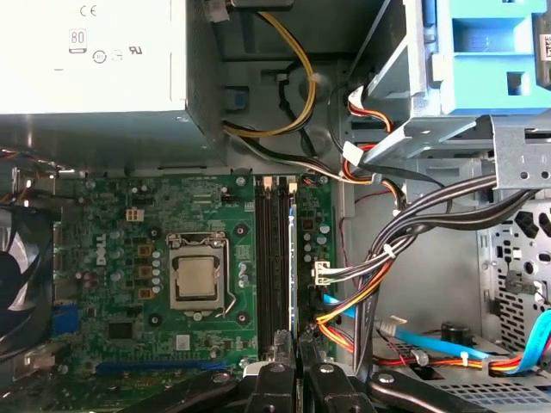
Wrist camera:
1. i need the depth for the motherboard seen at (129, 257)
0.295 metres
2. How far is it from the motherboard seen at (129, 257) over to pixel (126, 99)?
0.174 metres
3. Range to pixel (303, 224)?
0.293 metres
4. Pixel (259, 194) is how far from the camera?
0.294 metres
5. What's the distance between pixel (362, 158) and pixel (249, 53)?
0.153 metres
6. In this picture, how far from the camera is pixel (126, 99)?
0.160 metres
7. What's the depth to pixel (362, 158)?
0.234 metres
